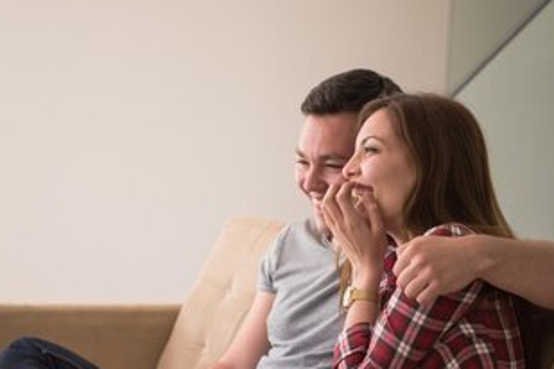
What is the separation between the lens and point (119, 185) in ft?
20.2

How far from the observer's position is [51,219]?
603 centimetres

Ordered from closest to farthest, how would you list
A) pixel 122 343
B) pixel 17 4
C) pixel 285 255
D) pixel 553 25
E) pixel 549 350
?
pixel 549 350 < pixel 285 255 < pixel 122 343 < pixel 553 25 < pixel 17 4

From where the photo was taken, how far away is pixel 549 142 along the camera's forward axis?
4339 mm

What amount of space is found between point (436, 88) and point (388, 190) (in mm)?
4896

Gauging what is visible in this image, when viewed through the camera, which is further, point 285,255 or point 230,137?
point 230,137

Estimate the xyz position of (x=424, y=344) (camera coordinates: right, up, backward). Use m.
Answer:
(0.19, -0.21, -2.05)

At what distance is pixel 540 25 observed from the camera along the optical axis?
14.5 feet

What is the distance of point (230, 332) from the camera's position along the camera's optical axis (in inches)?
127

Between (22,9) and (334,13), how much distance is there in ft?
4.63

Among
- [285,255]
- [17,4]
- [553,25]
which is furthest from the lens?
[17,4]

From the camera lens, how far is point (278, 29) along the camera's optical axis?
6516 mm

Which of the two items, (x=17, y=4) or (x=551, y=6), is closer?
(x=551, y=6)

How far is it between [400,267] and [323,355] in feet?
1.87

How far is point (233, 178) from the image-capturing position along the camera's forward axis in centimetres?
644

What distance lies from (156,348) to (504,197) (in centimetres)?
144

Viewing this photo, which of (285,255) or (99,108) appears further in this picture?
(99,108)

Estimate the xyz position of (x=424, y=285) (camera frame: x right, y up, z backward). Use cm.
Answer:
(19, -13, -202)

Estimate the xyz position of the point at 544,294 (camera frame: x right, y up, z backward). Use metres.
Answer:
(0.35, -0.14, -2.09)

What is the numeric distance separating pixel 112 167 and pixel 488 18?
189 cm

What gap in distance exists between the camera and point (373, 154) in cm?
226

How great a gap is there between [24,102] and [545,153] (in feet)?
7.60

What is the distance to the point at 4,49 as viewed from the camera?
5.89 m
